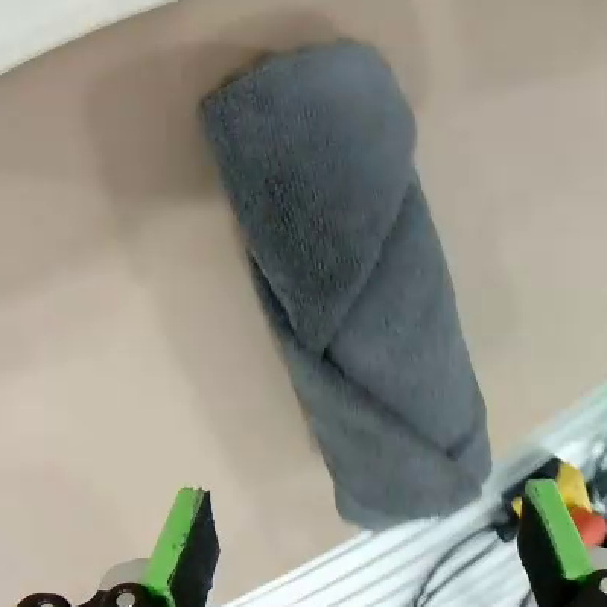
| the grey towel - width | 76 millimetres. |
